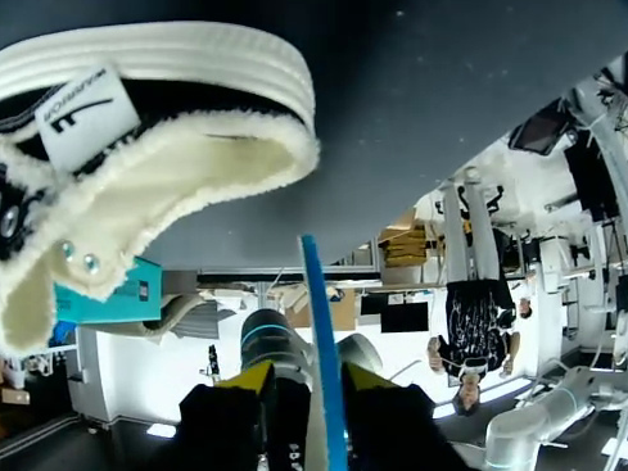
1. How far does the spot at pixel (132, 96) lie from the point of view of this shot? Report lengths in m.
0.067 metres
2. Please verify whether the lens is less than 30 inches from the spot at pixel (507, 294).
No
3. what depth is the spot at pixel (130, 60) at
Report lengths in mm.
64 millimetres
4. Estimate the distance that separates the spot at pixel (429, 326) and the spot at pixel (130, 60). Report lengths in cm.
329.1 centimetres
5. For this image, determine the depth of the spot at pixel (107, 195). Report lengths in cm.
10.8 centimetres
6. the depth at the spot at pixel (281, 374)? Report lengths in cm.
27.6 centimetres
